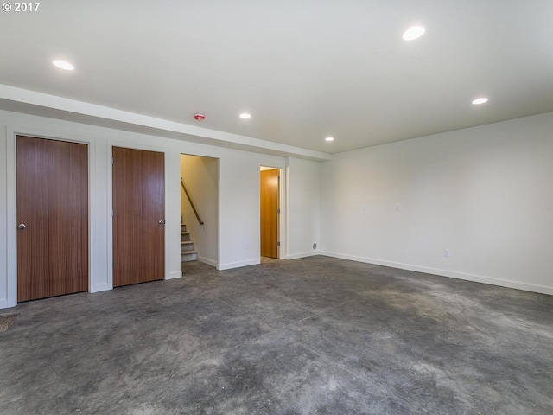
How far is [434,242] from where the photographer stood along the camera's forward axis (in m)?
4.86

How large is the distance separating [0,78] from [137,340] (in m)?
2.94

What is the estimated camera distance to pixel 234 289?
13.2 ft

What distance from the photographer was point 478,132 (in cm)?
435

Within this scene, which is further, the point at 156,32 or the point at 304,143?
the point at 304,143

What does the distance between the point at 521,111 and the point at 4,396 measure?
6050 millimetres

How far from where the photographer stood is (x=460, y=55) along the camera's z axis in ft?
7.58

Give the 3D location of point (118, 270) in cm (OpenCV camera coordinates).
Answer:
(-242, 96, 409)

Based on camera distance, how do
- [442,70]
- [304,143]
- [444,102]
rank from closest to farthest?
[442,70], [444,102], [304,143]

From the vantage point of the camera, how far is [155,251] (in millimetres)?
4441

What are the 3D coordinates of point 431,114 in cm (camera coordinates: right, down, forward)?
(220, -132, 377)

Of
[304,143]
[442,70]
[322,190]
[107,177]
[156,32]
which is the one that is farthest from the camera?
[322,190]

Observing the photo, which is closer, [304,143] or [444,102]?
[444,102]

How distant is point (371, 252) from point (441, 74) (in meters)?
3.92

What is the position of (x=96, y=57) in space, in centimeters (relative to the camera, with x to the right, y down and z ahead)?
(-158, -131, 233)

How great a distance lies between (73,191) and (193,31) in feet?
10.0

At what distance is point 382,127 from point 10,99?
4.86 m

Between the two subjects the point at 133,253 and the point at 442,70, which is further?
the point at 133,253

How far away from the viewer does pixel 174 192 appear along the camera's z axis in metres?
4.63

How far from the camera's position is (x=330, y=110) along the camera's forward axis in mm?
3570

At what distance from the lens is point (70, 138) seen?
3.67 m

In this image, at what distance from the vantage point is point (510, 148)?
4059mm

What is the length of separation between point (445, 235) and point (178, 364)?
4660mm
